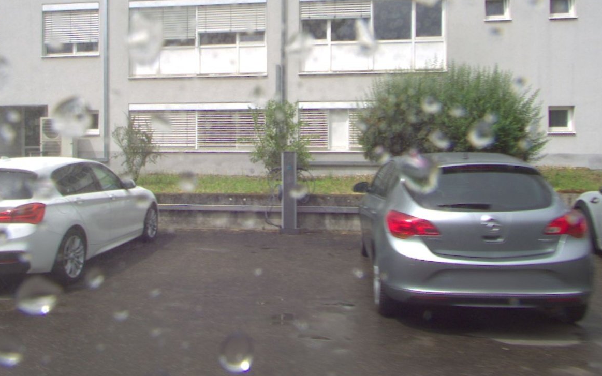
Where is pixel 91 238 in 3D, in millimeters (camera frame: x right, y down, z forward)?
(-2620, 610, 6128)

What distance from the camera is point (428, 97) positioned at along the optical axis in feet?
34.0

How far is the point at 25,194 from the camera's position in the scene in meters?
5.11

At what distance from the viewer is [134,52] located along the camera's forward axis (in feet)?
49.8

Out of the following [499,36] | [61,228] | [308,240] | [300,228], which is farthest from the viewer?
[499,36]

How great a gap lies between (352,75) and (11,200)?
11.4 m

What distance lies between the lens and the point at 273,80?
15.0 metres

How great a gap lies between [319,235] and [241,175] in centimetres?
644

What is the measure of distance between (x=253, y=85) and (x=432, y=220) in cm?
1136

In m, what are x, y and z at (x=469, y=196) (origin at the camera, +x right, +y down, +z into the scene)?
(1.35, 0.06, 4.35)

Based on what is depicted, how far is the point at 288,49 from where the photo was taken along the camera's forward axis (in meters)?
15.0

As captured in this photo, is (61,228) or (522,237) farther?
(61,228)

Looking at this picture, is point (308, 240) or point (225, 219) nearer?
point (308, 240)

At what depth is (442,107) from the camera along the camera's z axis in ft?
33.9

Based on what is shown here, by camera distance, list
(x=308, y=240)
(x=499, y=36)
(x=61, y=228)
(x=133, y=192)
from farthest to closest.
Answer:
(x=499, y=36)
(x=308, y=240)
(x=133, y=192)
(x=61, y=228)

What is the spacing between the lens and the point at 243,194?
9.76 m

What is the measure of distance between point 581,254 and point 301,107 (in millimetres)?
11394

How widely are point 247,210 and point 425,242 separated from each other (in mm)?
5675

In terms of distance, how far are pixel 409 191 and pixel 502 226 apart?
0.80 meters

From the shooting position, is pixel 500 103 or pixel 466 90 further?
pixel 466 90

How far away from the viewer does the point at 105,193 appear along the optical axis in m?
6.63

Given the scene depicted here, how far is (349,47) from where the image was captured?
1512 cm

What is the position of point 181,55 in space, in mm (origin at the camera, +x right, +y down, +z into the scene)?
(-3667, -3941, 15195)
